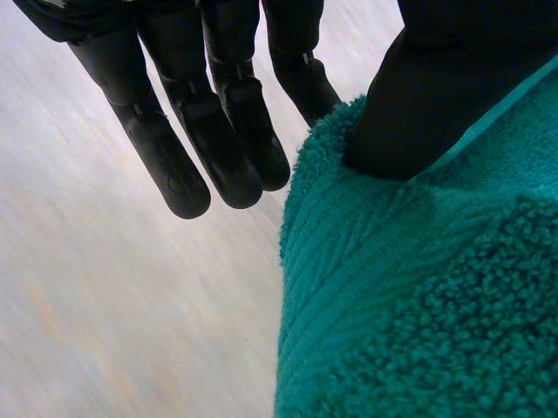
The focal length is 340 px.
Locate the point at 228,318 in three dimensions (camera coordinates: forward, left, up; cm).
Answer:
(51.9, 7.7, -16.2)

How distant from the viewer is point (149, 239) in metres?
0.559

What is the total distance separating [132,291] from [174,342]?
10.3 cm

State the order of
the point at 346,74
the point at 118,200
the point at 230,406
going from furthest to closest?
the point at 346,74
the point at 118,200
the point at 230,406

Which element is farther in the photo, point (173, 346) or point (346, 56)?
point (346, 56)

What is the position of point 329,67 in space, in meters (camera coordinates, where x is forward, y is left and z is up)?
(0.748, -0.108, 0.318)

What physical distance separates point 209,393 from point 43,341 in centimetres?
25.2

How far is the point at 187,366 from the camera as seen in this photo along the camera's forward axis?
19.21 inches

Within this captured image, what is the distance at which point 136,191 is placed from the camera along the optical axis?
59.2 centimetres

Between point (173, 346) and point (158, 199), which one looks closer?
point (173, 346)

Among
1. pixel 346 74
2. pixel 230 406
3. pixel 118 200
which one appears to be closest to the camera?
pixel 230 406

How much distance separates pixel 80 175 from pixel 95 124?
0.360 ft

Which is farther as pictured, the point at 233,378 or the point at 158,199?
the point at 158,199

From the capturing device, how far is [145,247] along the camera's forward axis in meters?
0.554

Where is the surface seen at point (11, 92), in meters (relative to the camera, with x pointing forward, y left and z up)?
(0.659, 0.521, 0.232)

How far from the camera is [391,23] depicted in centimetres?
81.7

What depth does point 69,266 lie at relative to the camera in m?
0.533

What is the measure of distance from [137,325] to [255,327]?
17.5 centimetres

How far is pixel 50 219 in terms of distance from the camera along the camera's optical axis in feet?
1.844

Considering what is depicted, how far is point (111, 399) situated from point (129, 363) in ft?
0.158

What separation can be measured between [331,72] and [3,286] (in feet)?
2.342

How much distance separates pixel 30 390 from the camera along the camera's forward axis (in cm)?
46.3

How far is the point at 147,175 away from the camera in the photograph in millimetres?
606
